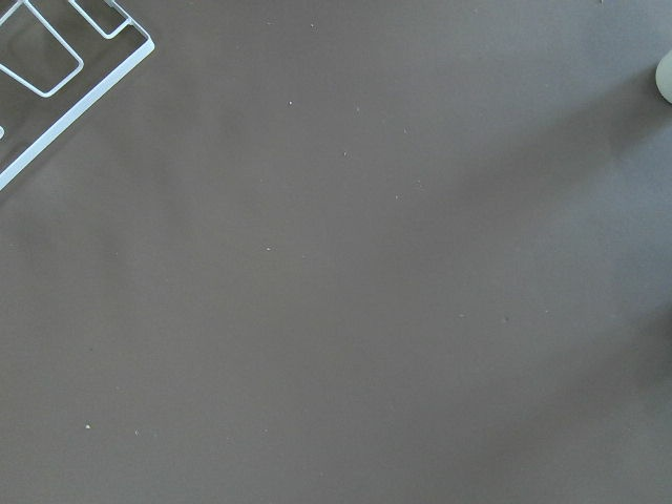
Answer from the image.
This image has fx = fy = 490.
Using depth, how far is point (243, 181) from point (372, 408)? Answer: It's about 22.1cm.
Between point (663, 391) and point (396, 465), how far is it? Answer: About 24.6cm, straight-line.
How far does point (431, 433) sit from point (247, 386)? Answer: Estimated: 15.8cm.
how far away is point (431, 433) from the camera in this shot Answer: Around 40.8cm.
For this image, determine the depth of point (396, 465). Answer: I'd estimate 40.3cm.
